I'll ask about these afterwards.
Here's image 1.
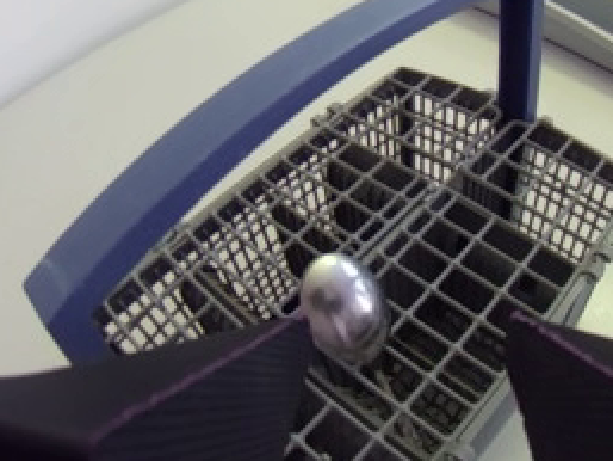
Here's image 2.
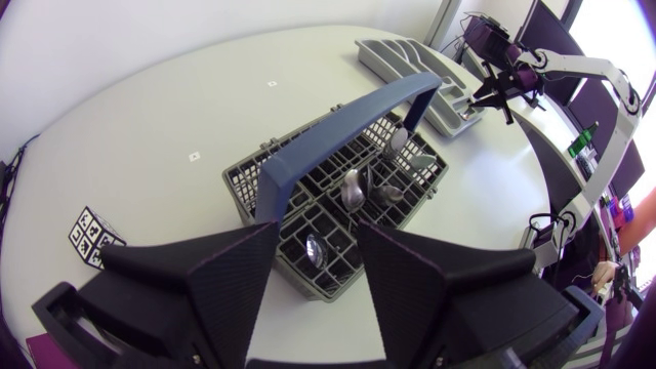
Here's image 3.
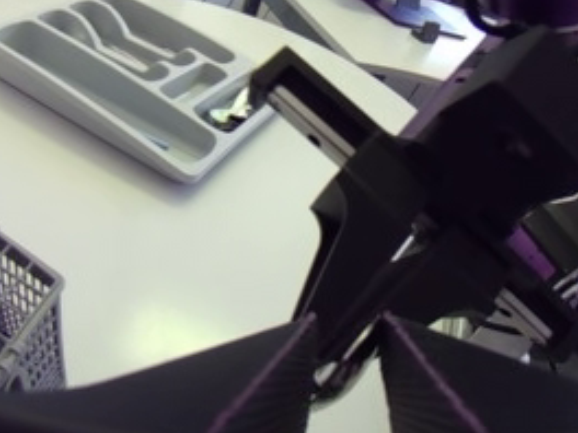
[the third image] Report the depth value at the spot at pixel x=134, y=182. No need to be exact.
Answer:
501 mm
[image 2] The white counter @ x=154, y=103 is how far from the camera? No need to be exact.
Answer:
392 mm
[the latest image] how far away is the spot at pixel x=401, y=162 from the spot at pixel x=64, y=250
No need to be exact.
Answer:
348 mm
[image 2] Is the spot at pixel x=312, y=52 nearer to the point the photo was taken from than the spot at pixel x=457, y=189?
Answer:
No
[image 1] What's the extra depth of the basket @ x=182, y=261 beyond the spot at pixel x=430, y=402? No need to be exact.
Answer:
60 mm
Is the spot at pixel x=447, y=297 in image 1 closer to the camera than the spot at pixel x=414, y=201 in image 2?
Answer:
Yes
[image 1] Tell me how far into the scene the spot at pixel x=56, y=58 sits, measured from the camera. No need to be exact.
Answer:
606 mm
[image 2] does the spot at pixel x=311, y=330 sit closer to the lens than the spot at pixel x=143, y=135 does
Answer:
Yes
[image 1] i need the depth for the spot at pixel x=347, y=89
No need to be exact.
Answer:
479 mm
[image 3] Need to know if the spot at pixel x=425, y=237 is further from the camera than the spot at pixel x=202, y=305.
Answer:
No
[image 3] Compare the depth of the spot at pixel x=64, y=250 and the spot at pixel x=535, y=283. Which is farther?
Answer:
The spot at pixel x=64, y=250
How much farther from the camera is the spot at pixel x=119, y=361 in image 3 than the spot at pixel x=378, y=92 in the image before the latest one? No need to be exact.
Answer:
210 mm
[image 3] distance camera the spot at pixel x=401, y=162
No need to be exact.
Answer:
161 mm
